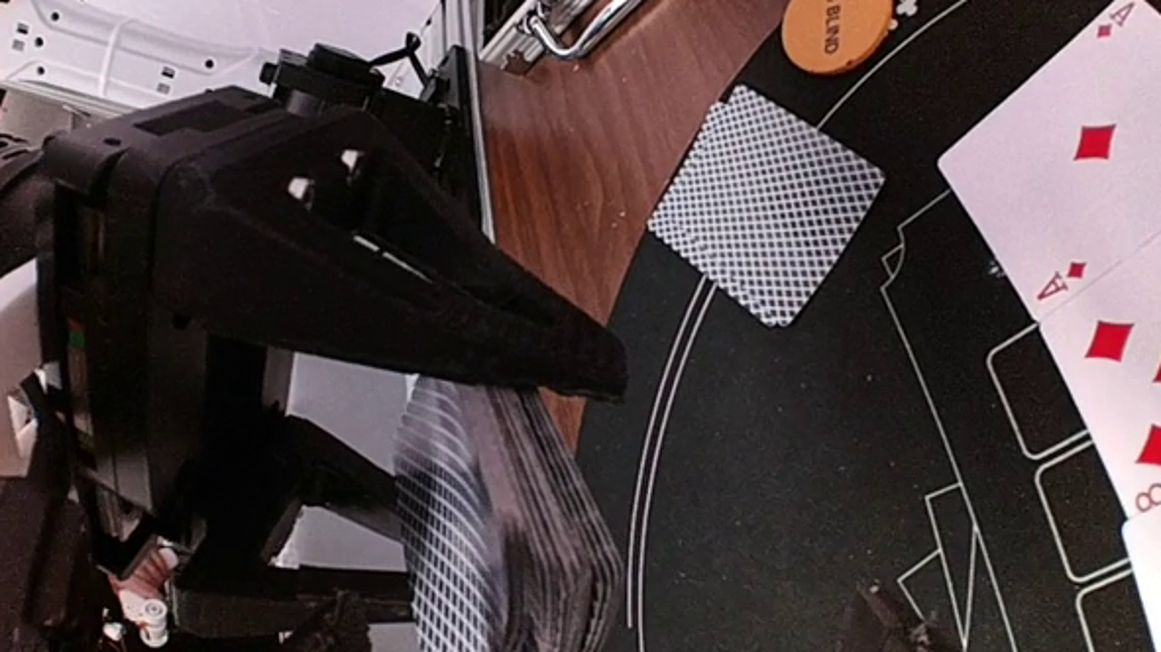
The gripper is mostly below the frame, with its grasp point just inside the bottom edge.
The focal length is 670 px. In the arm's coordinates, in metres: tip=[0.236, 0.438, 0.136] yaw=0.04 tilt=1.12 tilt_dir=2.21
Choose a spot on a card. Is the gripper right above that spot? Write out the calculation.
Card: at (1097, 154)
Where the gripper would land: (610, 638)
Error right in the image ≈ 0.078 m
Error up in the image ≈ 0.101 m
Image right, in the arm's axes = (cos(yaw), sin(yaw)) = (cos(0.04), sin(0.04)) = (0.999, 0.040)
Image up, in the arm's axes = (-sin(yaw), cos(yaw)) = (-0.040, 0.999)
Move = error right * image right + error up * image up = 0.078 * (0.999, 0.040) + 0.101 * (-0.040, 0.999) = (0.074, 0.104) m
New position = tip + move = (0.236, 0.438) + (0.074, 0.104) = (0.310, 0.542) m
Length of the move = sqrt(0.074^2 + 0.104^2) = 0.128 m
Lined up (within 0.02 m)? 0.128 >= 0.02, so no
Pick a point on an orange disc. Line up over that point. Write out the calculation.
Orange disc: at (839, 12)
Where the gripper would land: (610, 638)
Error right in the image ≈ 0.015 m
Error up in the image ≈ 0.193 m
Image right, in the arm's axes = (cos(yaw), sin(yaw)) = (cos(0.04), sin(0.04)) = (0.999, 0.040)
Image up, in the arm's axes = (-sin(yaw), cos(yaw)) = (-0.040, 0.999)
Move = error right * image right + error up * image up = 0.015 * (0.999, 0.040) + 0.193 * (-0.040, 0.999) = (0.007, 0.193) m
New position = tip + move = (0.236, 0.438) + (0.007, 0.193) = (0.243, 0.631) m
Length of the move = sqrt(0.007^2 + 0.193^2) = 0.193 m
Lined up before the move (within 0.02 m)? 0.193 >= 0.02, so no
